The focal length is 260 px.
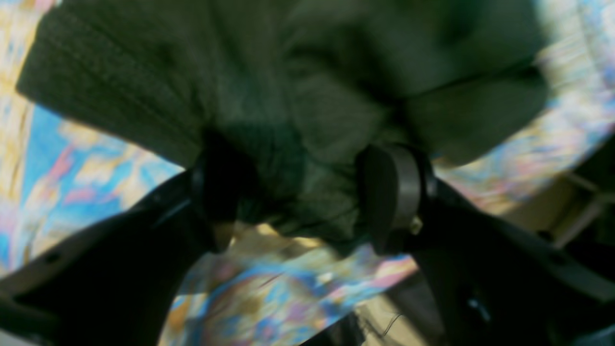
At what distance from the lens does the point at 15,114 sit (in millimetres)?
112

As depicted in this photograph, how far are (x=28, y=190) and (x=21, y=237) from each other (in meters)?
0.023

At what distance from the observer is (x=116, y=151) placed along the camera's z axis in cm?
12.5

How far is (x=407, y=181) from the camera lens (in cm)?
7.7

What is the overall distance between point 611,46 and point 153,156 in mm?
367

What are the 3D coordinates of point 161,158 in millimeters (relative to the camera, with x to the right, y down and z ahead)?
(-73, -8, 125)

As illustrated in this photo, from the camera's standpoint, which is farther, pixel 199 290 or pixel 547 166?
pixel 547 166

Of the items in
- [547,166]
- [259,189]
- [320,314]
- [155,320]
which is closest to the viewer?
[155,320]

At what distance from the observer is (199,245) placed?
87 millimetres

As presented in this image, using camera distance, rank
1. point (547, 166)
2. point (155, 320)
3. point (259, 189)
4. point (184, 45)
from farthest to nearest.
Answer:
point (547, 166) → point (259, 189) → point (184, 45) → point (155, 320)

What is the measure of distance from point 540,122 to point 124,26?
0.277 m

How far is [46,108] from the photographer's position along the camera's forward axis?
11.2cm

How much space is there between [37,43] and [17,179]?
61 mm

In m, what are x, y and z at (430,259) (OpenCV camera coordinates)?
(0.038, 0.027, 0.084)

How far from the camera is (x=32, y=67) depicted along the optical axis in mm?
105

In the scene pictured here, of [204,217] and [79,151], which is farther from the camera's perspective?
[79,151]

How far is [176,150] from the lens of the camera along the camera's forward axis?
0.120 meters

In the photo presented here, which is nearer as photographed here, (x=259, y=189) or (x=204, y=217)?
(x=204, y=217)

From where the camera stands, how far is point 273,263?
158 mm

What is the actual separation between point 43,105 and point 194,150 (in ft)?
0.213

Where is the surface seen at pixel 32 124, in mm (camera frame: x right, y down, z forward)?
(-125, -23, 114)

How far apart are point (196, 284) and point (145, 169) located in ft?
0.227

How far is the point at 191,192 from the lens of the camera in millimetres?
77
